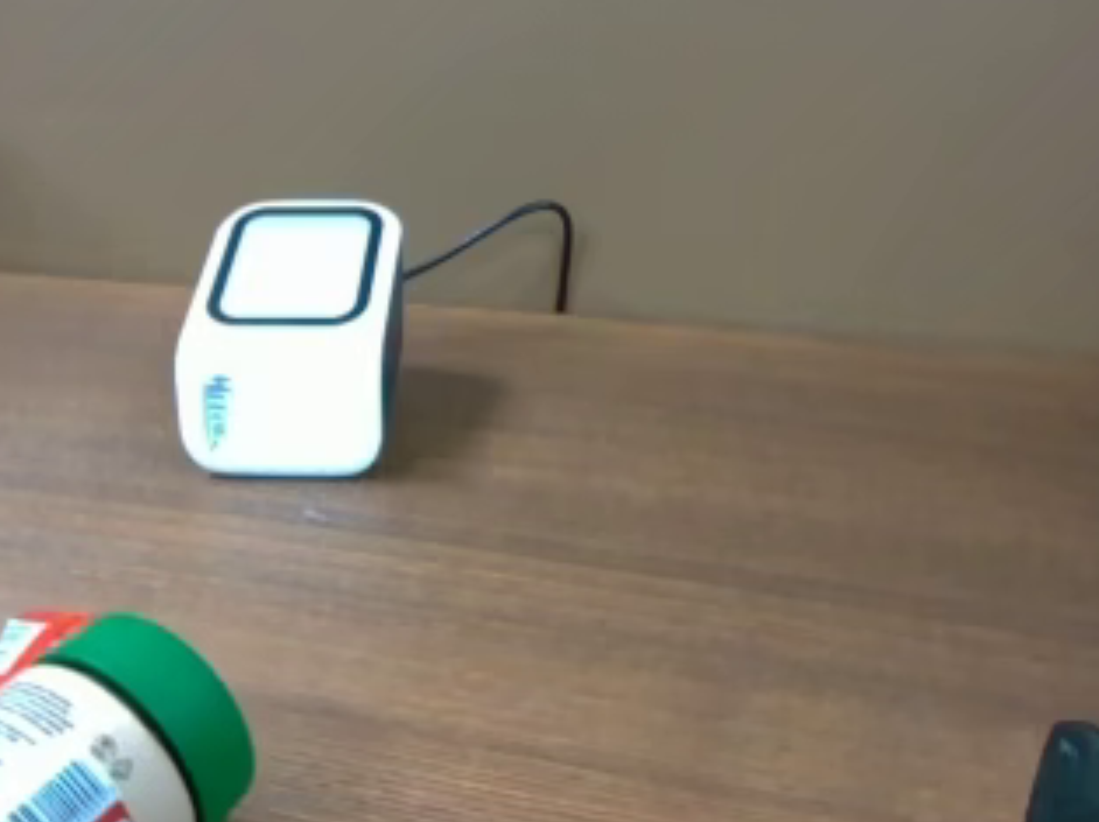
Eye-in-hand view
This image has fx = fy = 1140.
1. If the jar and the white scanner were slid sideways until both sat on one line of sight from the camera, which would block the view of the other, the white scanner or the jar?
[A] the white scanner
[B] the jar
[B] the jar
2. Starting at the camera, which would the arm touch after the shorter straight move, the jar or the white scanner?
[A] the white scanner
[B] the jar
[B] the jar
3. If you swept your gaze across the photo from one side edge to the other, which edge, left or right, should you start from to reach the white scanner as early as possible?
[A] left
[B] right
[A] left
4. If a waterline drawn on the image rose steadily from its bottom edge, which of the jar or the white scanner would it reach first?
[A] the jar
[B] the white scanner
[A] the jar
